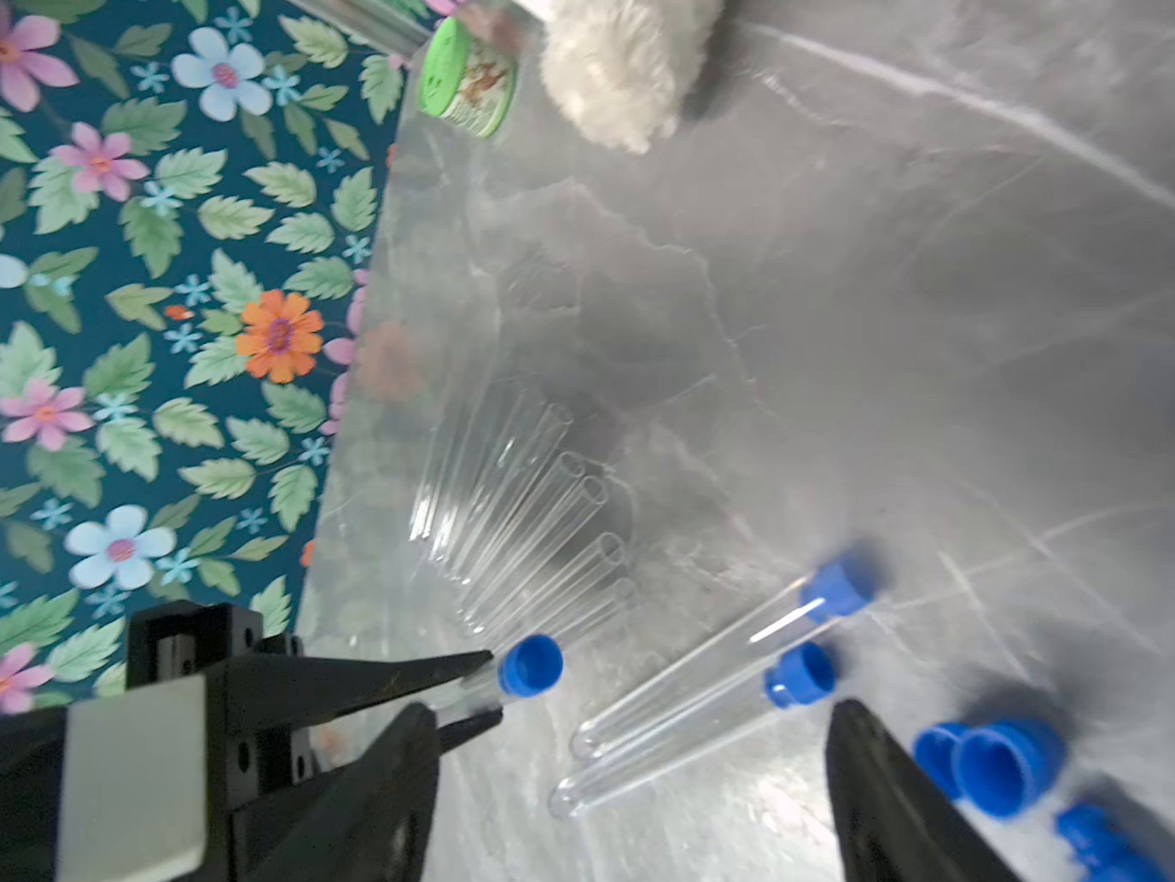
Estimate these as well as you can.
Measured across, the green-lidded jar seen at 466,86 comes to 7.4 cm.
